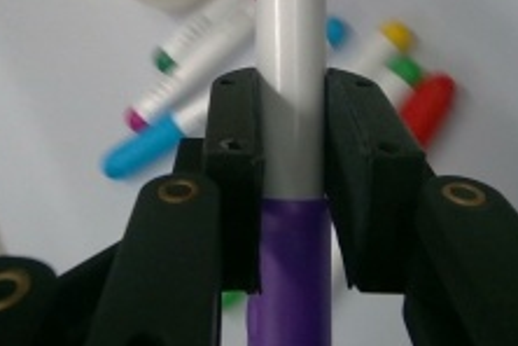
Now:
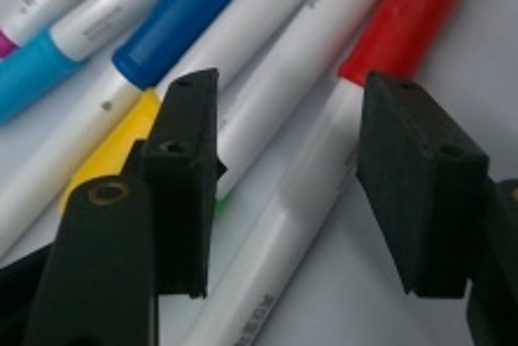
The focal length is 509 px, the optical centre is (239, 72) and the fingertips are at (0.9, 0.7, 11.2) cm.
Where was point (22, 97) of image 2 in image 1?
[150, 159]
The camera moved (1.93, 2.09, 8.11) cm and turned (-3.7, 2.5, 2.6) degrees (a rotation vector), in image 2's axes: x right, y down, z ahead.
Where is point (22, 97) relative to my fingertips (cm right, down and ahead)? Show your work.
Same point in image 1: (150, 159)
Lens distortion: small
Without the rotation = (150, 159) rotated by (3.7, -2.5, -2.6) degrees = (131, 131)
Shift in x = 131 - 22 = 109 px
Pixels from centre = 131 - 239 = -108 px
Depth = (focal length · move right - pixels from centre · move ahead) / shift = (509 · 1.93 - (-108) · 8.11) / 109 = (982.37 - (-875.88)) / 109 = 1858.25 / 109 = 17.0 cm
Right of the camera = (x - centre x) · depth / focal length = (22 - 239) · 17.0 / 509 = -7.2 cm
Down from the camera = (y - centre y) · depth / focal length = (97 - 72) · 17.0 / 509 = 0.8 cm
Offset = (right, down, depth) - fingertips = (-7.2, 0.8, 17.0) - (0.9, 0.7, 11.2) = (-8.1, 0.1, 5.8) cm
Would closing now pinch that exact spot? no
